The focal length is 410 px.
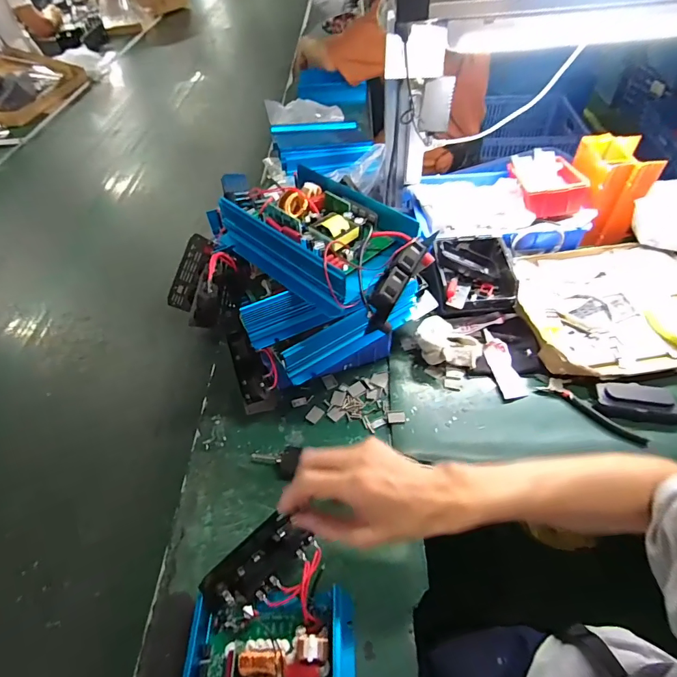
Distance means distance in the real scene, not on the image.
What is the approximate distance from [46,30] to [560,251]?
8.547 feet

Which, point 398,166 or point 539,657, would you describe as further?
point 398,166

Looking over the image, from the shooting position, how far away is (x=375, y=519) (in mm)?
328

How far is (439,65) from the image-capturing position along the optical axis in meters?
0.64

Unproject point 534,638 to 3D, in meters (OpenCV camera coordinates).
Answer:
(0.238, 0.365, 0.499)

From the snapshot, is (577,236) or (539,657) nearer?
(539,657)

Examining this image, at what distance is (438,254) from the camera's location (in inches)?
26.50

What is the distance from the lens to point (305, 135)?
967 millimetres

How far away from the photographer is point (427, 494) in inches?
13.20

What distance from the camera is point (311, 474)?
335 mm

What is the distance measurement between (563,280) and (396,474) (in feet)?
1.79

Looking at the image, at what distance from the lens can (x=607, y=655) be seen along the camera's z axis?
1.409ft

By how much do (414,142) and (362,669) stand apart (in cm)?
78.0

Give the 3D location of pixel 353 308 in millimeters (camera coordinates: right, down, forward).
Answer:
(17, -34, 468)

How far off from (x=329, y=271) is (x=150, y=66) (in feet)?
8.30

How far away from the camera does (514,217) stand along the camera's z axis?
0.72 meters

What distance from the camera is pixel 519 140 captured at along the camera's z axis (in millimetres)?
1733

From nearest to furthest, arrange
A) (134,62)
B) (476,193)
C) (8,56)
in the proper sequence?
(476,193) < (8,56) < (134,62)

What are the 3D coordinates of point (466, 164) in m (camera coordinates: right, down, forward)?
(0.447, -0.609, 1.434)

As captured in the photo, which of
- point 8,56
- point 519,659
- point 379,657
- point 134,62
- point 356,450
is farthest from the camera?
point 134,62

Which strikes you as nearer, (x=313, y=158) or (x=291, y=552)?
(x=291, y=552)

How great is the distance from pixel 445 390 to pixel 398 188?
45.5 centimetres

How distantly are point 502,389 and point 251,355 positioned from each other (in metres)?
0.37
